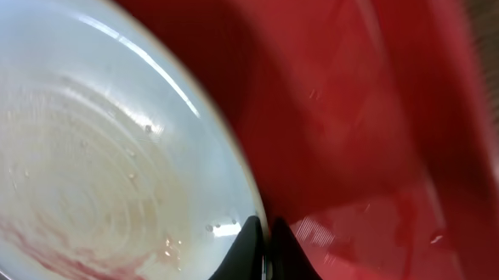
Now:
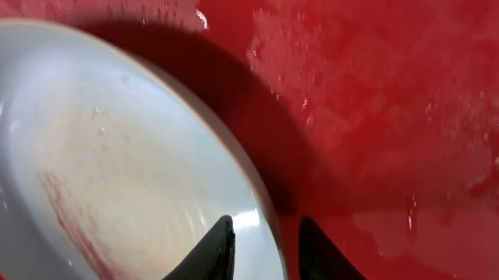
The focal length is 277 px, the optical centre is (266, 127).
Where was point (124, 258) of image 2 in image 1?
out of view
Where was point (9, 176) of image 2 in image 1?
out of view
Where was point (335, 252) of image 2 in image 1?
on the gripper
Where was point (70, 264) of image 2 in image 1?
out of view
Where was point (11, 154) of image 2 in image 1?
out of view
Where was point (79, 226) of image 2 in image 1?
out of view
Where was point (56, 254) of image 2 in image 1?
out of view
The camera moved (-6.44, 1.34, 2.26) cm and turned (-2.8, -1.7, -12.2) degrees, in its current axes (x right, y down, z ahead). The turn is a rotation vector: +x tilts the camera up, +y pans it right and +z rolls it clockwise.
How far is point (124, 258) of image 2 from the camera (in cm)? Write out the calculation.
Match in image 1: out of view, so can't triangulate
Depth by eye ≈ 13.3 cm
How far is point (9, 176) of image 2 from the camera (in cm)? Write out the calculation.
Match in image 1: out of view, so can't triangulate
Depth by eye ≈ 14.4 cm
